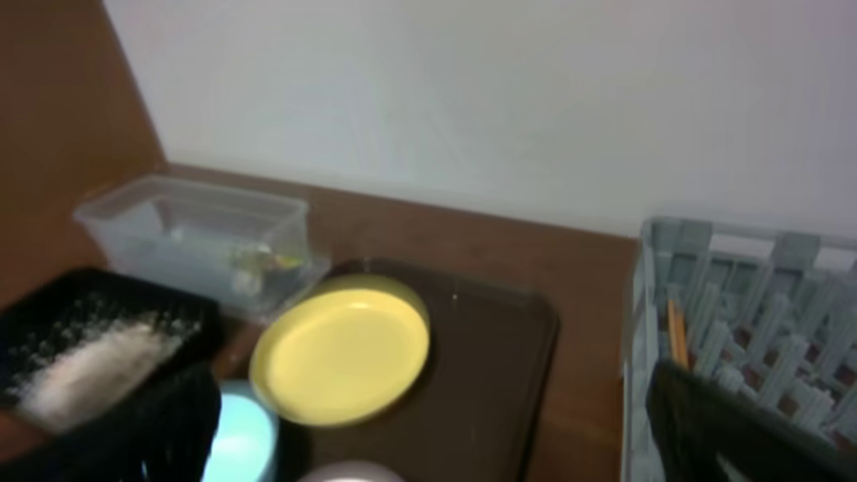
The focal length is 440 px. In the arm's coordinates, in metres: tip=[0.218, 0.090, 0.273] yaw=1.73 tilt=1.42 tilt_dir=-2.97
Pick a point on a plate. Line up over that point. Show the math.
Plate: at (340, 354)
Where the gripper would land: below the image
Offset right in the image ≈ -0.121 m
Offset up in the image ≈ 0.268 m
Image right, in the arm's axes = (cos(yaw), sin(yaw)) = (cos(1.73), sin(1.73)) = (-0.159, 0.987)
Image up, in the arm's axes = (-sin(yaw), cos(yaw)) = (-0.987, -0.159)
Move = offset right × image right + offset up × image up = -0.121 × (-0.159, 0.987) + 0.268 × (-0.987, -0.159) = (-0.245, -0.162) m
New position = tip + move = (0.218, 0.090) + (-0.245, -0.162) = (-0.027, -0.072) m
Length of the move = √((-0.245)² + (-0.162)²) = 0.294 m
Lined up already (within 0.02 m)? 0.294 ≥ 0.02, so no
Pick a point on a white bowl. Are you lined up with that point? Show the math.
White bowl: at (243, 455)
Where the gripper would land: below the image
Offset right in the image ≈ -0.184 m
Offset up in the image ≈ 0.147 m
Image right, in the arm's axes = (cos(yaw), sin(yaw)) = (cos(1.73), sin(1.73)) = (-0.159, 0.987)
Image up, in the arm's axes = (-sin(yaw), cos(yaw)) = (-0.987, -0.159)
Move = offset right × image right + offset up × image up = -0.184 × (-0.159, 0.987) + 0.147 × (-0.987, -0.159) = (-0.116, -0.205) m
New position = tip + move = (0.218, 0.090) + (-0.116, -0.205) = (0.102, -0.115) m
Length of the move = √((-0.116)² + (-0.205)²) = 0.236 m
Lined up (within 0.02 m)? 0.236 ≥ 0.02, so no
